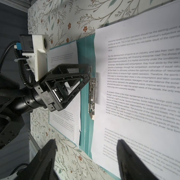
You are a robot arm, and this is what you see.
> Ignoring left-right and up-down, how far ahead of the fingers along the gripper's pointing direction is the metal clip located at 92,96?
about 16.3 cm
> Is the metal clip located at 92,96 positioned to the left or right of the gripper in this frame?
right
